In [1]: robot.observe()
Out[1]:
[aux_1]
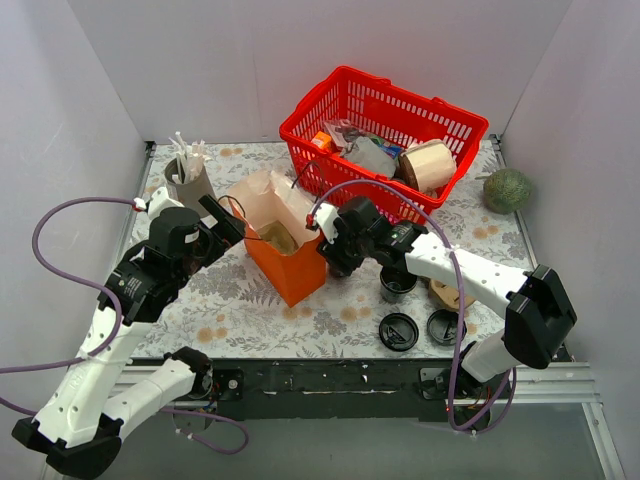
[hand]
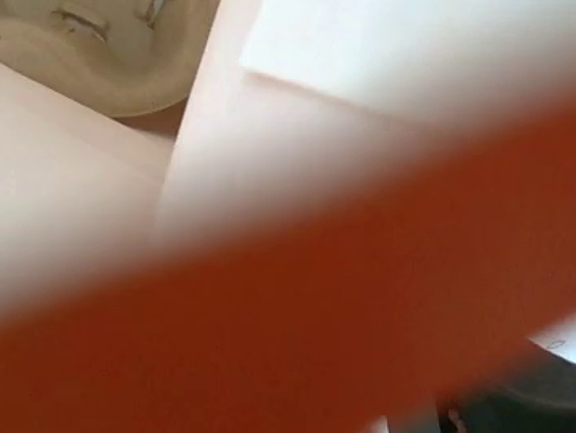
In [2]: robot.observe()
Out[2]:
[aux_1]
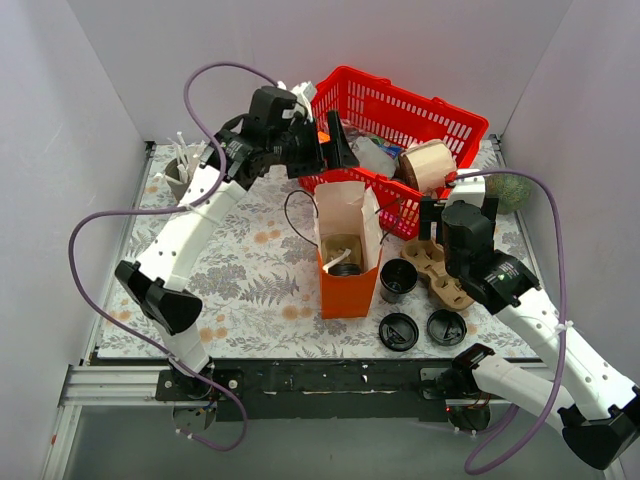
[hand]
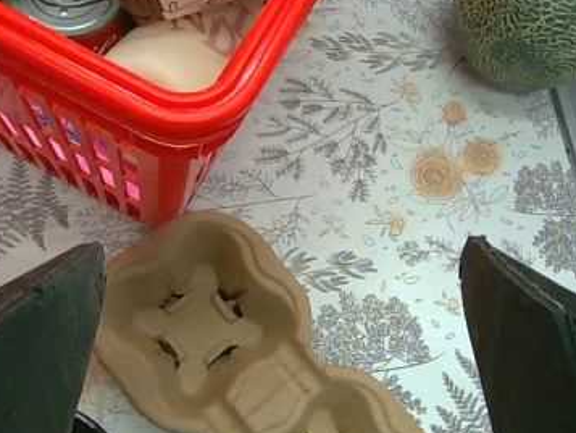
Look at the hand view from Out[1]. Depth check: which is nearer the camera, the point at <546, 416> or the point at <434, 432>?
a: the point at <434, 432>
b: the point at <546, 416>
b
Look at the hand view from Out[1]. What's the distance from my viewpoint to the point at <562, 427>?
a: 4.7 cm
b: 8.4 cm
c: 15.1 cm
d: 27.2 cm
a
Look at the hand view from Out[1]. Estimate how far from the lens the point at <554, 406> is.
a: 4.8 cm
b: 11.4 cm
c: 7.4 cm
a
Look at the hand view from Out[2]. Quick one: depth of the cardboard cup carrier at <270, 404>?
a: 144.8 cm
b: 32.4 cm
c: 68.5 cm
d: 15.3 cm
b
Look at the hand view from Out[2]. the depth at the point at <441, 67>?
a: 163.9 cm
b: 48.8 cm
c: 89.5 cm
b
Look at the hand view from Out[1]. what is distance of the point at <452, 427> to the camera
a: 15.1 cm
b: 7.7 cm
b
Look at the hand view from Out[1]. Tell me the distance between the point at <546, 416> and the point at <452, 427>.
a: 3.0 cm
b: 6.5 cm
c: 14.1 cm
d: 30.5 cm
a
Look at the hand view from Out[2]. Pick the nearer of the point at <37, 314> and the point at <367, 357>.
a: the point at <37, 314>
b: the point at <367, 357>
a
